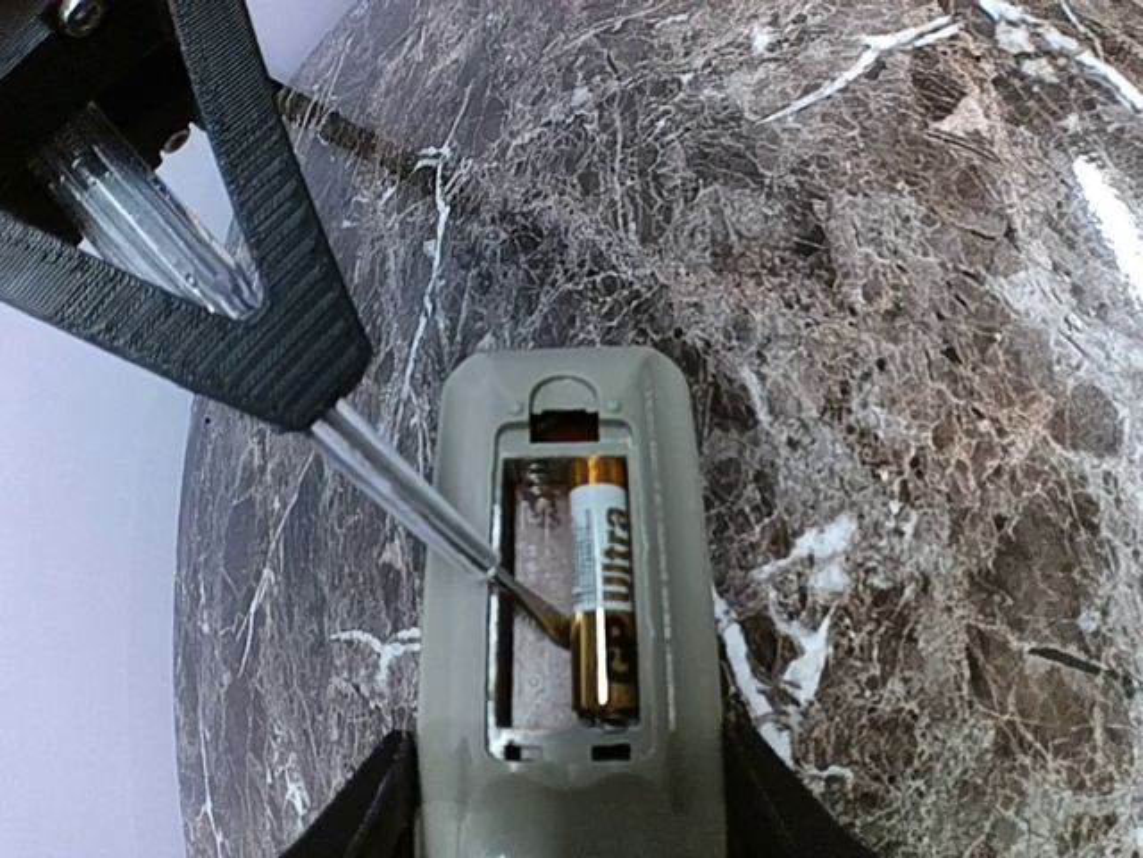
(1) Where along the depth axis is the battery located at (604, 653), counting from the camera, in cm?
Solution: Its depth is about 8.5 cm.
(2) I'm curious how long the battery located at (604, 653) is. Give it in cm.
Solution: close to 4.1 cm
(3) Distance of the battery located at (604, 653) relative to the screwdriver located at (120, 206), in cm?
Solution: Looks like 9.5 cm.
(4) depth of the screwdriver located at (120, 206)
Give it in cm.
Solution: That's 6.8 cm.
